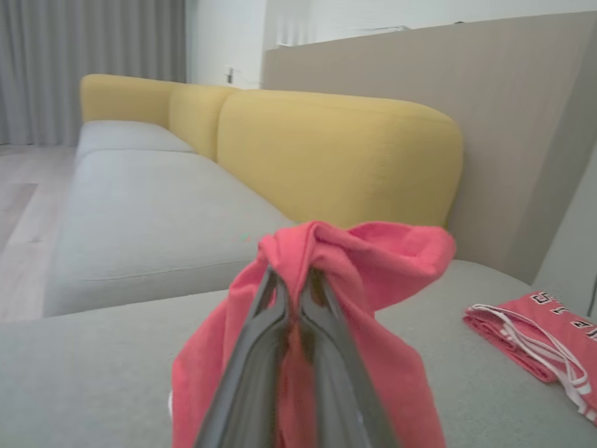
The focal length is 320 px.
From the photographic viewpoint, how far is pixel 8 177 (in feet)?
6.48

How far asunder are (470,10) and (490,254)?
0.80 meters

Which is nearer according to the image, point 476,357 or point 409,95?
point 476,357

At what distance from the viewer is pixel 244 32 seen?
6.637 feet

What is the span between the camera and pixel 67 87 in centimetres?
294.5

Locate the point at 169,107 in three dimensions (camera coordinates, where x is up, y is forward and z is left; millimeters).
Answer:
(927, 2528, 1027)

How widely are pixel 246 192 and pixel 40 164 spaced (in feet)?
7.31

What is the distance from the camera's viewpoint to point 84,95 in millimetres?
2412

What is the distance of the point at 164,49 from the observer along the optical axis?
3.25 m

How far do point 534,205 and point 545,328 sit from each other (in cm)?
41.4

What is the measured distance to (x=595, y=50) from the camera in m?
0.63

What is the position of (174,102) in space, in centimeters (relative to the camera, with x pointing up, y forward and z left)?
(89.1, 234.1, 90.7)

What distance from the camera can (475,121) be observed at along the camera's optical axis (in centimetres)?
79.5

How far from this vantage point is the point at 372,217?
718mm

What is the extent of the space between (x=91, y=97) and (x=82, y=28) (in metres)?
1.00

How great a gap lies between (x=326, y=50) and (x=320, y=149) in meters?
0.68

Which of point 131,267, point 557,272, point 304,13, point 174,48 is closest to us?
point 131,267

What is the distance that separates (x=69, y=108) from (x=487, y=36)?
11.617ft

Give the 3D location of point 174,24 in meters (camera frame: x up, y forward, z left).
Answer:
(2.027, 3.228, 1.258)

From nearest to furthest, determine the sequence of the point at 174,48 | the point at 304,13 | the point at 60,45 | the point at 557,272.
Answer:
1. the point at 557,272
2. the point at 304,13
3. the point at 60,45
4. the point at 174,48

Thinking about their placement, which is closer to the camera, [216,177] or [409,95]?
[409,95]

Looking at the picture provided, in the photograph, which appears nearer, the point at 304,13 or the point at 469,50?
the point at 469,50

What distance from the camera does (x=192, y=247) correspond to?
630 millimetres
